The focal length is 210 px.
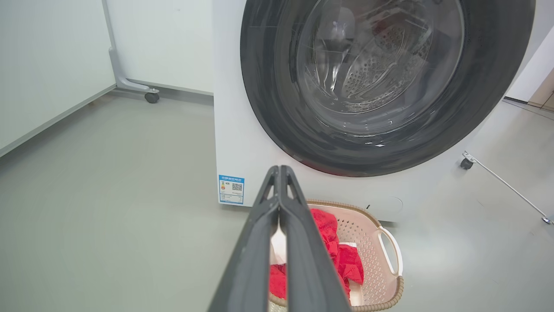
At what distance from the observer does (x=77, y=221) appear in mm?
551

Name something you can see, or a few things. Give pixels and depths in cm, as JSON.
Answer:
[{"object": "basket", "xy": [368, 240], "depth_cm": 53.4}]

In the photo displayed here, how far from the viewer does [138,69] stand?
3.650 ft

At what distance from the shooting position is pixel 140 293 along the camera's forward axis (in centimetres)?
45.2

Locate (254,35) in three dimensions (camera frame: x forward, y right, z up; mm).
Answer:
(345, -38, 215)

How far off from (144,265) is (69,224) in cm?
25.7

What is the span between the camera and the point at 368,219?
20.72 inches

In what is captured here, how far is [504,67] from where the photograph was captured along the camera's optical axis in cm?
35.7

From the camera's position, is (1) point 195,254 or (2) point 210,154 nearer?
(1) point 195,254

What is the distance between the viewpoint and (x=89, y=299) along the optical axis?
0.421m

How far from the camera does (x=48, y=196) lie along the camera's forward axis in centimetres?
58.4

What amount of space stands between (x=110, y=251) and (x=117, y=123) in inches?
26.30

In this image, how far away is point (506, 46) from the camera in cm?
33.7

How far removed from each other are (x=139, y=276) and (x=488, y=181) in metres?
1.602

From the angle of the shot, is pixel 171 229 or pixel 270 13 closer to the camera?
pixel 270 13

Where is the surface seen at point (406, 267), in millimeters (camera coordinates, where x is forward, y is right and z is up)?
(624, 389, -310)

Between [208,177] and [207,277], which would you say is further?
[208,177]

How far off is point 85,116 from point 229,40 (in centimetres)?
97.8
